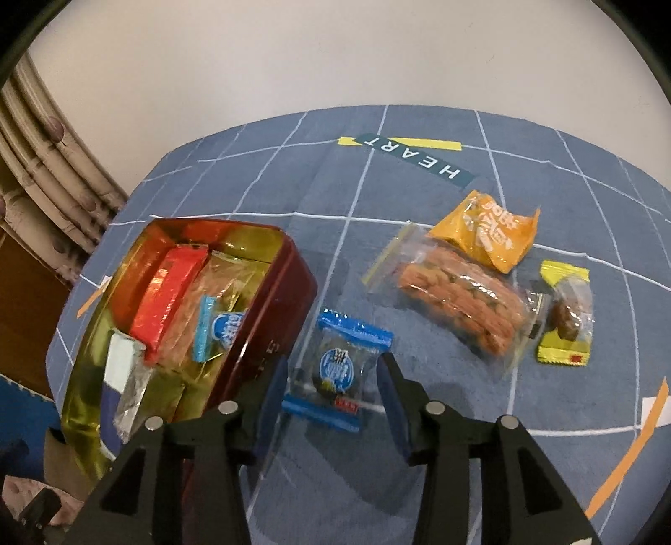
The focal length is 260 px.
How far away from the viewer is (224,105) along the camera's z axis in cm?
35.4

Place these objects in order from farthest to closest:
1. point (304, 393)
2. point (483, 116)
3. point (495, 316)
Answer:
1. point (483, 116)
2. point (304, 393)
3. point (495, 316)

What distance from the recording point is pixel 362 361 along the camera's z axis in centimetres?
13.3

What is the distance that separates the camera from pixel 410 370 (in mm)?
130

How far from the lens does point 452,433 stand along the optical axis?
6.1 cm

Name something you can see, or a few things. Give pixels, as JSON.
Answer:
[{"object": "blue-and-clear wrapped sweet", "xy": [336, 369]}]

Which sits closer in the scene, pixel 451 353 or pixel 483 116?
pixel 451 353

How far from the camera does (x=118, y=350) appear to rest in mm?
163

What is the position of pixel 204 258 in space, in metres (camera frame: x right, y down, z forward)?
(-0.111, -0.028, 0.206)

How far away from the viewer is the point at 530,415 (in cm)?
9.6

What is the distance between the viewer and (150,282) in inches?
8.10

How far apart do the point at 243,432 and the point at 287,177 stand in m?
0.245

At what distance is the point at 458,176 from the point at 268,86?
1.090 feet

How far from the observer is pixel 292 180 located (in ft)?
0.802

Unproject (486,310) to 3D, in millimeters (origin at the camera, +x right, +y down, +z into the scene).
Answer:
(80, 10, 114)

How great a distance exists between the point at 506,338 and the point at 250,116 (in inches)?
19.21

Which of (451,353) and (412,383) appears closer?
(412,383)

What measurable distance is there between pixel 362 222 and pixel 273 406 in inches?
5.79
